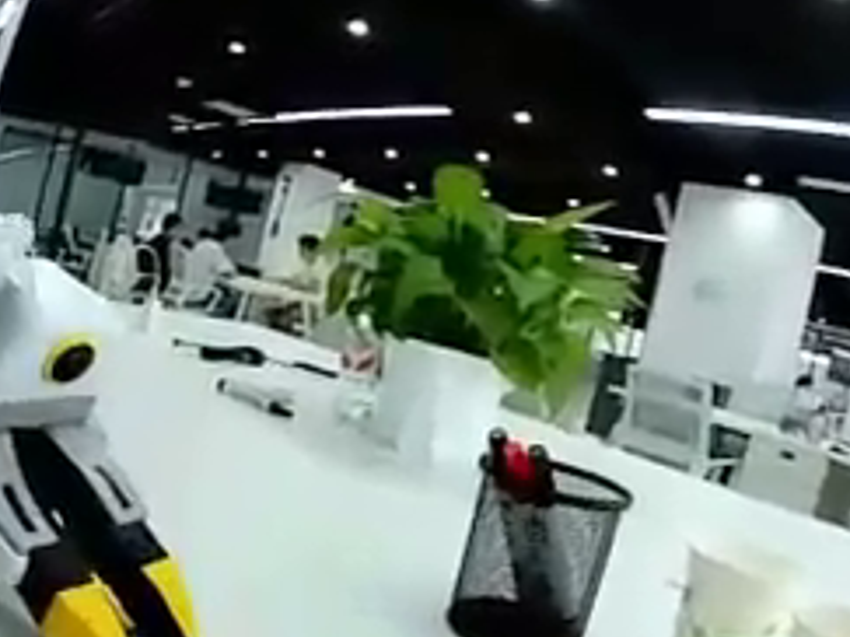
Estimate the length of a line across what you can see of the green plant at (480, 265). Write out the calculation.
Actual size: about 32.3 cm
Endpoints: (359, 213), (612, 323)
Size in pixels = sqrt((612 - 359)^2 + (323 - 213)^2) = 276 px
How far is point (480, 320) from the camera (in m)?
0.783
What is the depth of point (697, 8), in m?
3.246
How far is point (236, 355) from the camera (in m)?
1.256
